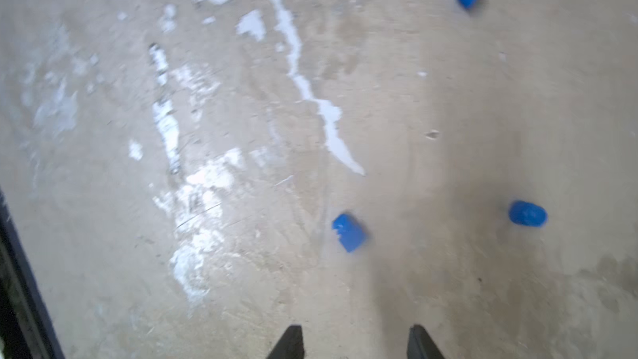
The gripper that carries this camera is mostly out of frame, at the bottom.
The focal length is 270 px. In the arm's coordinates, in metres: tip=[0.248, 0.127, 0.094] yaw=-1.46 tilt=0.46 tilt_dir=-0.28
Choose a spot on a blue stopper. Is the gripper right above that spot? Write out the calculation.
Blue stopper: pixel (352, 235)
Where the gripper would land: (332, 266)
Gap right in the picture ≈ 0.010 m
Gap up in the picture ≈ 0.022 m
Picture right, in the arm's axes = (cos(yaw), sin(yaw)) = (cos(-1.46), sin(-1.46)) = (0.111, -0.994)
Picture up, in the arm's axes = (-sin(yaw), cos(yaw)) = (0.994, 0.111)
Move = gap right × picture right + gap up × picture up = 0.010 × (0.111, -0.994) + 0.022 × (0.994, 0.111) = (0.023, -0.007) m
New position = tip + move = (0.248, 0.127) + (0.023, -0.007) = (0.271, 0.120) m
Distance to move = √(0.023² + (-0.007)²) = 0.024 m
Lined up (within 0.02 m)? 0.024 ≥ 0.02, so no
